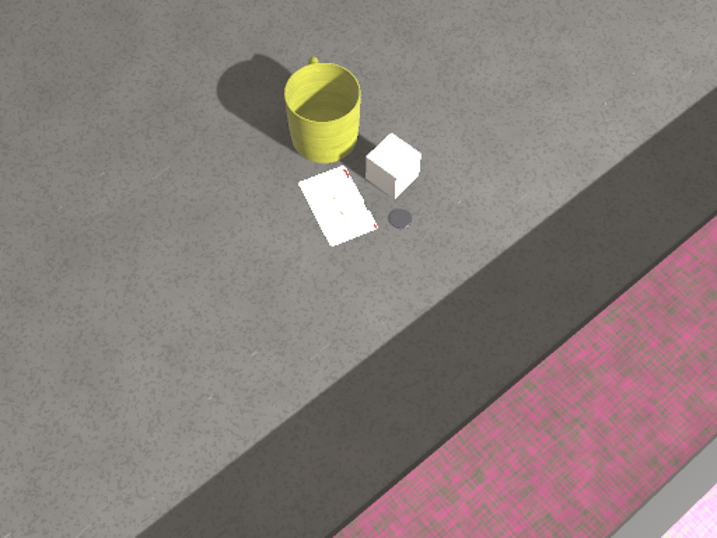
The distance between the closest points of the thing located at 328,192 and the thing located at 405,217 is 1.4cm.
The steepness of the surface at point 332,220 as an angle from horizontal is 0°.
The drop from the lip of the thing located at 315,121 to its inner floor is 7.2cm.
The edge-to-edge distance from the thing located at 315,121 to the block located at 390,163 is 3.2cm.
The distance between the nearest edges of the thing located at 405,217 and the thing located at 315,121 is 8.6cm.
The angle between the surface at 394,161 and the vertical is 90°.
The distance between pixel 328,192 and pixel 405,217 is 8.7cm.
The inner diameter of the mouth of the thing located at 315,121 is 7.6cm.
